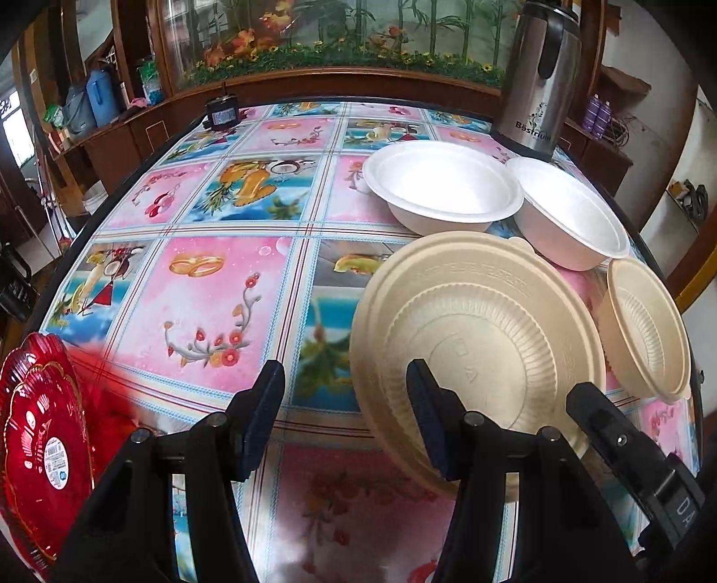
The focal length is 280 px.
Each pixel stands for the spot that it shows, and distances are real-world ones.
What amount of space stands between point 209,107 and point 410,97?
3.022ft

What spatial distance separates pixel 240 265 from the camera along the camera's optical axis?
201 mm

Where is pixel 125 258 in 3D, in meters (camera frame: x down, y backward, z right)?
(-0.036, -0.211, -0.219)

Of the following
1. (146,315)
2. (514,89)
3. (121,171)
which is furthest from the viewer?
(121,171)

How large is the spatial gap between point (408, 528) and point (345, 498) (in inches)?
1.46

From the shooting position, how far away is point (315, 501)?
11.0cm

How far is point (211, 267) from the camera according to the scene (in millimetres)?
201

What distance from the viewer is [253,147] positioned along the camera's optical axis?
0.331 m

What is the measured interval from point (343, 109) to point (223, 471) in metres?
0.525

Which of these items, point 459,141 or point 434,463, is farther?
point 459,141

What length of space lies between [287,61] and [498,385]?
130.6cm

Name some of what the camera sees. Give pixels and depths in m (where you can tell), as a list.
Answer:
- large beige bowl (475, 345): 0.160 m
- steel thermos jug (538, 76)
- table (202, 287): 0.189 m

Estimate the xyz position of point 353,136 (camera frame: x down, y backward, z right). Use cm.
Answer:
(-22.0, -34.2, 1.3)

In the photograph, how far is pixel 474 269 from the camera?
0.512 feet

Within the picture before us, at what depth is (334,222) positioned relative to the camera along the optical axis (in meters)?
0.227

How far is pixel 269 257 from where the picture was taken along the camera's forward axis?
8.07 inches

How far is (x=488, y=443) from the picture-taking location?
0.062 meters

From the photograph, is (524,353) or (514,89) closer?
(524,353)
